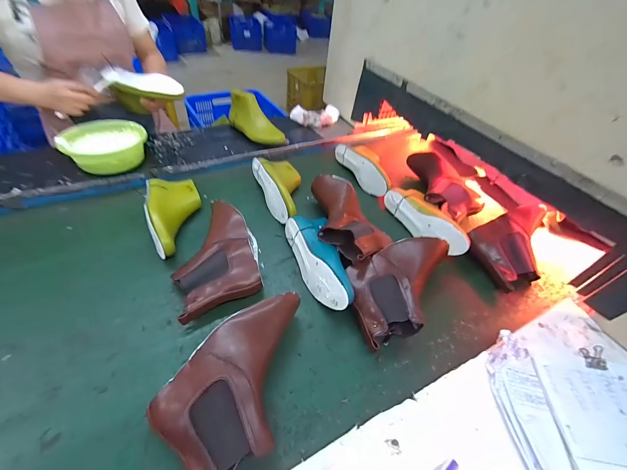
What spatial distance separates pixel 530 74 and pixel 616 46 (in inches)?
5.47

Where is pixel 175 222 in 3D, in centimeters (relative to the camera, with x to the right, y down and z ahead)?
(-30.6, -2.7, 65.0)

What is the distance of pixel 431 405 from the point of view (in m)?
0.445

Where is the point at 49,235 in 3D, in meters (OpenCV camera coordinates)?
(-0.582, 0.000, 0.649)

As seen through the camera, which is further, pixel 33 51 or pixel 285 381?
pixel 33 51

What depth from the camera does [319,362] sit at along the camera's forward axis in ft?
1.660

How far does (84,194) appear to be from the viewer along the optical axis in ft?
2.381

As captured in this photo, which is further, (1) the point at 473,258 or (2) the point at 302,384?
(1) the point at 473,258

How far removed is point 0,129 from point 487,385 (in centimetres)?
190.2

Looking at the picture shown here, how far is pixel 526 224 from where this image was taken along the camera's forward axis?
2.384 ft

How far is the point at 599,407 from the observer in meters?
0.468

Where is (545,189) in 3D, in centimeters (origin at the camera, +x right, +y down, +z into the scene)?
(47.0, -9.2, 59.5)

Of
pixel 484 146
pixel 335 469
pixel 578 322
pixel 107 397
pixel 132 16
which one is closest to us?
pixel 335 469

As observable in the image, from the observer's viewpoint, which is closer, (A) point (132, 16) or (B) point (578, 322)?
(B) point (578, 322)

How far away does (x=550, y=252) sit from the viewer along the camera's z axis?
0.820 metres

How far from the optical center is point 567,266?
0.795 metres

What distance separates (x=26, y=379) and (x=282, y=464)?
40.8 centimetres

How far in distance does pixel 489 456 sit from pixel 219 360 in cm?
40.1

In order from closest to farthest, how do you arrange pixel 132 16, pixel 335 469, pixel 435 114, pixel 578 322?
pixel 335 469, pixel 578 322, pixel 435 114, pixel 132 16

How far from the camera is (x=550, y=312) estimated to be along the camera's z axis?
0.589 m

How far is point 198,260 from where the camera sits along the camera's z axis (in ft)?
1.908

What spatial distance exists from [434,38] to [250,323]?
2.567 feet

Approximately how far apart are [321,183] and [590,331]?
2.110 feet
